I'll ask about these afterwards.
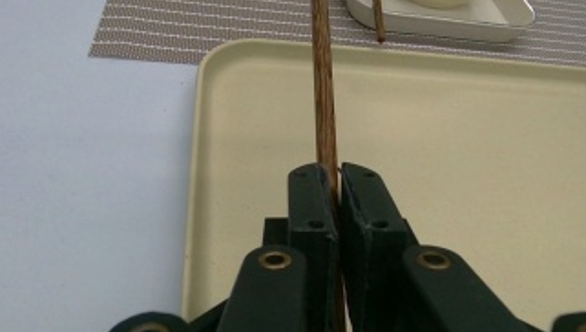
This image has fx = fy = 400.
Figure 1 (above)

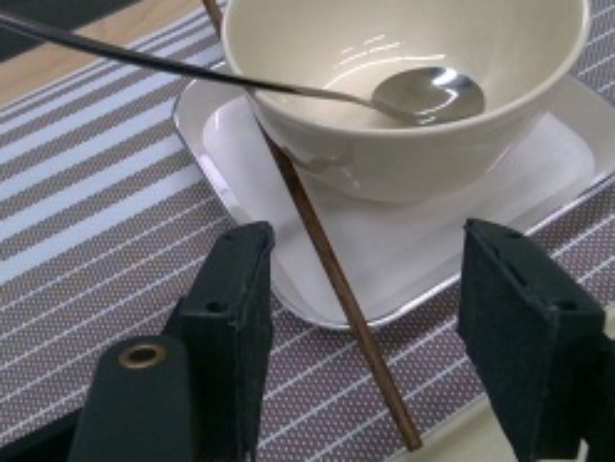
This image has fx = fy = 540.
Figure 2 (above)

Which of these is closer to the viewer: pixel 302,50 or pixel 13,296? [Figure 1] pixel 13,296
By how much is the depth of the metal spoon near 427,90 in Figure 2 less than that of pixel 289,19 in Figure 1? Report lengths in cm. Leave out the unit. 4.8
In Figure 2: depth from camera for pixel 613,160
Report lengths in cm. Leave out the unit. 19.8
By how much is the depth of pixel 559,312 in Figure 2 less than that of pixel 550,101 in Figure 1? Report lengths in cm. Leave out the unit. 19.1
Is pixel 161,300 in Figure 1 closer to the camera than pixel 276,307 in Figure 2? yes
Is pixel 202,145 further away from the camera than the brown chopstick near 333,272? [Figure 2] yes
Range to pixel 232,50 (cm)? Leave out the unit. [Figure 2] 17.9
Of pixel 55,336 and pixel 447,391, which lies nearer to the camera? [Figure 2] pixel 447,391
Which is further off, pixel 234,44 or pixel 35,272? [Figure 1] pixel 234,44
